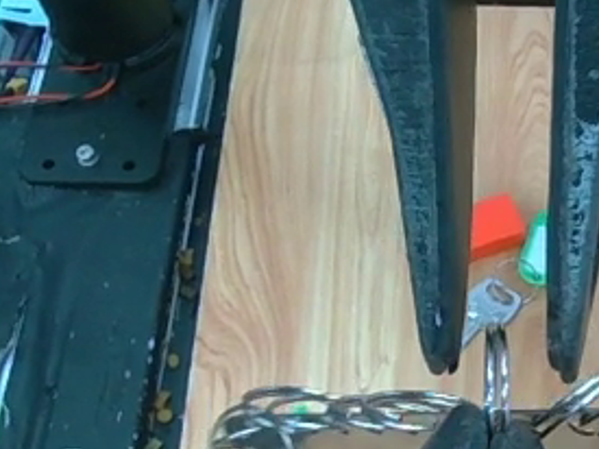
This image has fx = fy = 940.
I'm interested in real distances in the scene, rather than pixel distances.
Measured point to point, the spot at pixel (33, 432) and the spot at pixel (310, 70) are 9.3 inches apart.
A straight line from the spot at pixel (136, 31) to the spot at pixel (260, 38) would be 2.7 inches long.
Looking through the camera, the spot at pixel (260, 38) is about 22.0 inches away.
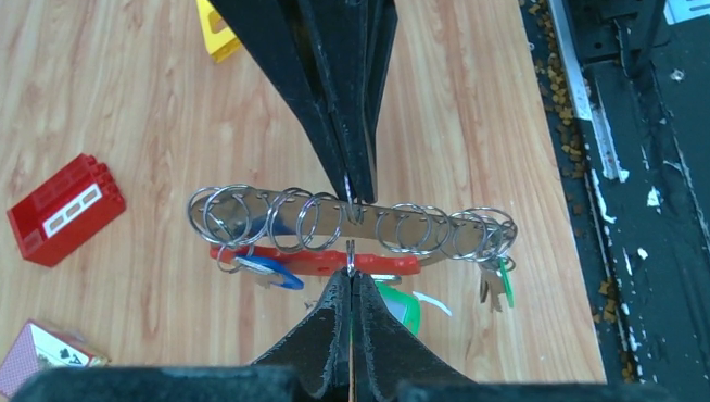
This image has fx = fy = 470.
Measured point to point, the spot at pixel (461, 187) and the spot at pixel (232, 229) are 10.1 inches apart.
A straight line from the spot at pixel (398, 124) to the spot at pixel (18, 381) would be 15.9 inches long.
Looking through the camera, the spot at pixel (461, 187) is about 15.2 inches away.
